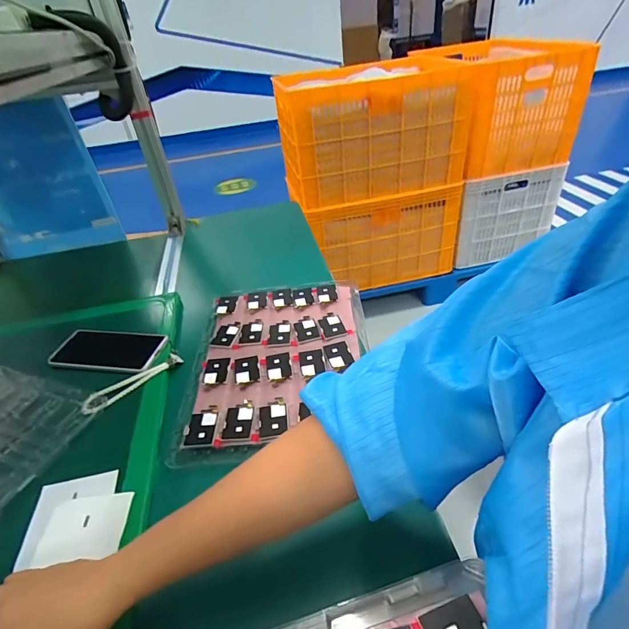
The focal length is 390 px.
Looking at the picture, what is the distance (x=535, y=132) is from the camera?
1502 millimetres

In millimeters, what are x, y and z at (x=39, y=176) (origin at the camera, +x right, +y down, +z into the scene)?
(-572, -286, 820)

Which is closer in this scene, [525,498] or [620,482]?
[620,482]

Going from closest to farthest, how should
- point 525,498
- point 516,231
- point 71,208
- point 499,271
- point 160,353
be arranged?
point 525,498
point 499,271
point 160,353
point 71,208
point 516,231

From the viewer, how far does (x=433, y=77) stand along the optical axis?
4.380ft

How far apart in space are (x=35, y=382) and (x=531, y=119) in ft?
5.68

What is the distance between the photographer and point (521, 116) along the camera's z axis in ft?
4.82

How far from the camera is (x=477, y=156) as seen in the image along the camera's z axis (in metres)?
1.49

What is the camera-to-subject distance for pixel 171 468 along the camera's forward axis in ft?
1.45

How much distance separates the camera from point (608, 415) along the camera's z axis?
14.5 centimetres

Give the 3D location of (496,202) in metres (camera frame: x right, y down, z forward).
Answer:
(0.744, -0.455, 1.611)

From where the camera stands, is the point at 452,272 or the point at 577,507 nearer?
the point at 577,507

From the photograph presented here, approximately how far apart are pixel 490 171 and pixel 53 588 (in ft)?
5.57

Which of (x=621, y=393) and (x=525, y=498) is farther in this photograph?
(x=525, y=498)

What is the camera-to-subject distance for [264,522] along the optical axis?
1.015ft

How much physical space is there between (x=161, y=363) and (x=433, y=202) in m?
1.28

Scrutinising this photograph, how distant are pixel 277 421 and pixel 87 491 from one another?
213 millimetres

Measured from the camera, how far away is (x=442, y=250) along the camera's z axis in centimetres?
165.4

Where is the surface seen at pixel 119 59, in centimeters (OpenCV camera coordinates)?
(-33.9, -44.2, 68.4)

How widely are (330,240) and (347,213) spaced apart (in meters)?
0.12

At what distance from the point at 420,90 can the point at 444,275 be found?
733 mm

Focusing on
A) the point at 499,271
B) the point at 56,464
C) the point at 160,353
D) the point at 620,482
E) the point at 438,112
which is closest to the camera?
the point at 620,482

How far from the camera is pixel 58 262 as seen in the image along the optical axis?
0.95m
